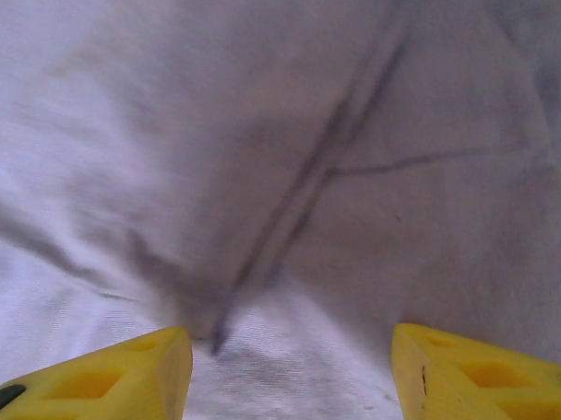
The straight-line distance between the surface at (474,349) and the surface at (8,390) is 9 cm.
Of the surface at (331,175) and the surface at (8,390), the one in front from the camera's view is the surface at (8,390).
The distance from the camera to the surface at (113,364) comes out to 7 cm.
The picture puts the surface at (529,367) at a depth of 7 cm.
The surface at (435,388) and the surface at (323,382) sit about 4 cm from each other.
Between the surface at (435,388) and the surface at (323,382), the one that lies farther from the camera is the surface at (323,382).
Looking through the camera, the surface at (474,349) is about 7 cm away.
